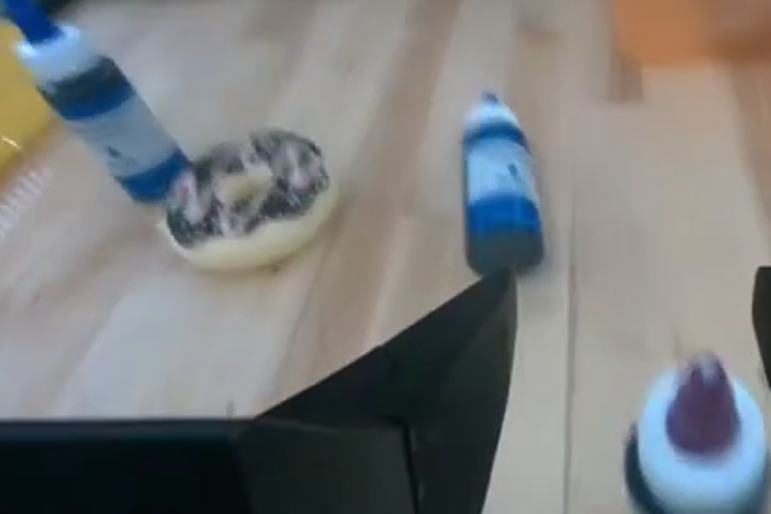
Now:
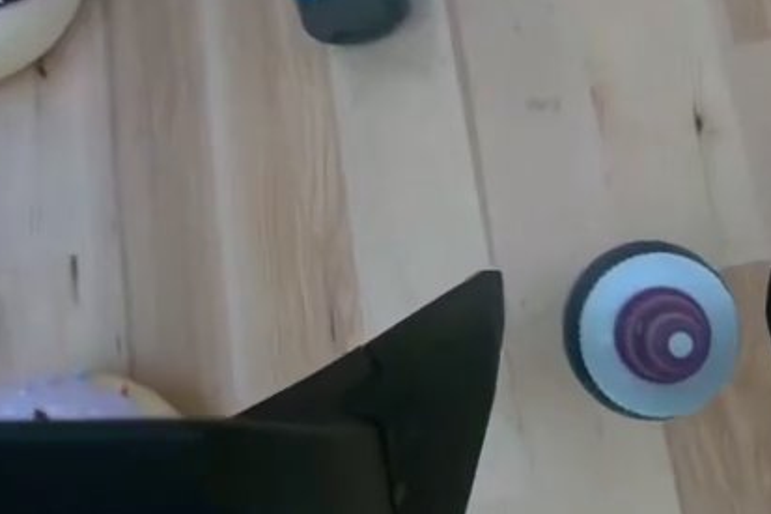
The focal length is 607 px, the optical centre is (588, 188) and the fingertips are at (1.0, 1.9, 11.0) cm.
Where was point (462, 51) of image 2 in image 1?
[575, 301]
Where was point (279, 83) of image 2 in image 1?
[432, 298]
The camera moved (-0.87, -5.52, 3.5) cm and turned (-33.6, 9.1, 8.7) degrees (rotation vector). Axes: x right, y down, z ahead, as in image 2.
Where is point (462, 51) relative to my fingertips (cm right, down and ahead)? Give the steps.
Match in image 1: (575, 301)
Lens distortion: small
Without the rotation = (575, 301) rotated by (33.6, -9.1, -8.7) degrees = (460, -62)
Shift in y = -62 - 51 = -113 px
Pixels from centre = -62 - 188 = -250 px
Depth = (focal length * move down - pixels from centre * move ahead) / shift = (607 * (-5.52) - (-250) * 3.5) / (-113) = (-3350.64 - (-875)) / (-113) = -2475.64 / (-113) = 21.9 cm
Right of the camera = (x - centre x) * depth / focal length = (462 - 588) * 21.9 / 607 = -4.5 cm
Down from the camera = (y - centre y) * depth / focal length = (51 - 188) * 21.9 / 607 = -4.9 cm
From the fingertips = (right, down, depth) - fingertips = (-4.5, -4.9, 21.9) - (1.0, 1.9, 11.0) = (-5.5, -6.8, 10.9) cm
If I closed now, would that point be between the fingertips? no
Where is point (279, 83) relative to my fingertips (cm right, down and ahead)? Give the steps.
Match in image 1: (432, 298)
Lens distortion: small
Without the rotation = (432, 298) rotated by (33.6, -9.1, -8.7) degrees = (300, -42)
Shift in y = -42 - 83 = -125 px
Pixels from centre = -42 - 188 = -230 px
Depth = (focal length * move down - pixels from centre * move ahead) / shift = (607 * (-5.52) - (-230) * 3.5) / (-125) = (-3350.64 - (-805)) / (-125) = -2545.64 / (-125) = 20.4 cm
Right of the camera = (x - centre x) * depth / focal length = (279 - 588) * 20.4 / 607 = -10.4 cm
Down from the camera = (y - centre y) * depth / focal length = (83 - 188) * 20.4 / 607 = -3.5 cm
From the fingertips = (right, down, depth) - fingertips = (-10.4, -3.5, 20.4) - (1.0, 1.9, 11.0) = (-11.4, -5.4, 9.4) cm
If I closed now, would that point be between the fingertips? no
